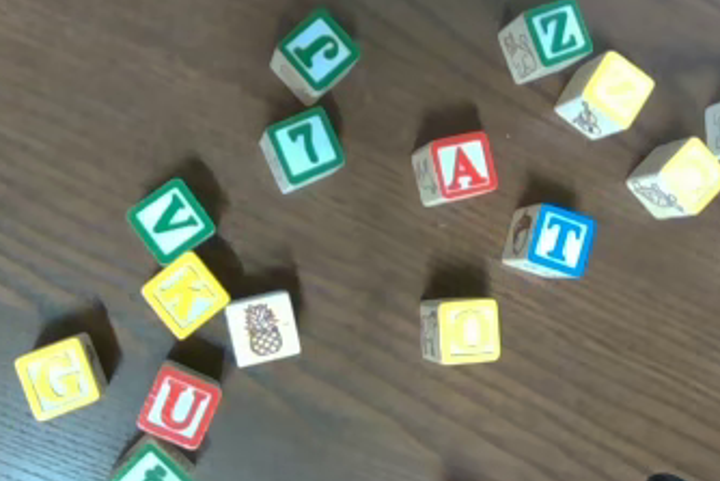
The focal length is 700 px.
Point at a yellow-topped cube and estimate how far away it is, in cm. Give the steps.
Pixel: (611, 87)
Edge pixels: (575, 74), (634, 118)
Size in pixels = √((634 − 575)² + (118 − 74)²) = 74 px
Real size ≈ 3.7 cm
Distance = focal length × real size ÷ size in pixels = 700 × 3.7 ÷ 74 = 35.0 cm
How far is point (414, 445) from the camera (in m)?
0.364
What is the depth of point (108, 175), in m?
0.347
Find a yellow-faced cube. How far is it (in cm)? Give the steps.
Pixel: (184, 292)
Edge pixels: (163, 268), (205, 320)
Size in pixels = √((205 − 163)² + (320 − 268)²) = 67 px
Real size ≈ 3.0 cm
Distance = focal length × real size ÷ size in pixels = 700 × 3.0 ÷ 67 = 31.3 cm
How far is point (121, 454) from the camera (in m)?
0.345
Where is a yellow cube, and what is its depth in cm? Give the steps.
Pixel: (59, 372)
Edge pixels: (23, 391), (98, 364)
Size in pixels = √((98 − 23)² + (391 − 364)²) = 80 px
Real size ≈ 3.5 cm
Distance = focal length × real size ÷ size in pixels = 700 × 3.5 ÷ 80 = 30.6 cm
